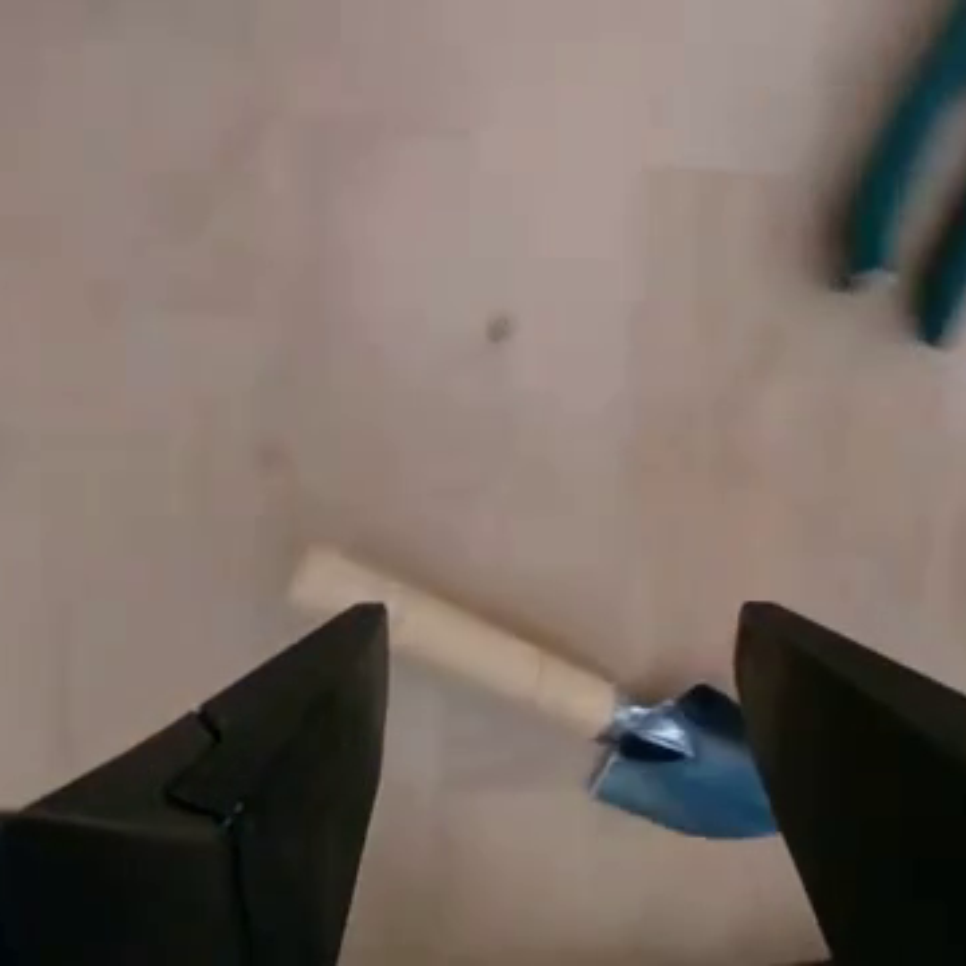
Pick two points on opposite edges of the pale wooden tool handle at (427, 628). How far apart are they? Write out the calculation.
Real size ≈ 9.6 cm
Endpoints: (300, 571), (613, 712)
Size in pixels = √((613 − 300)² + (712 − 571)²) = 343 px
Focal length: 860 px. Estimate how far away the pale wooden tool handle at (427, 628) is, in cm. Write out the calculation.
Depth = focal length × real size / size in pixels = 860 × 9.6 / 343 = 24.1 cm
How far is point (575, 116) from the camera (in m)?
0.216
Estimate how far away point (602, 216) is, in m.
0.222
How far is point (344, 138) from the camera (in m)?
0.207
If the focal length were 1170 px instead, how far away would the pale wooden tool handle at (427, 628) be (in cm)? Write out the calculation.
Depth = focal length × real size / size in pixels = 1170 × 9.6 / 343 = 32.7 cm
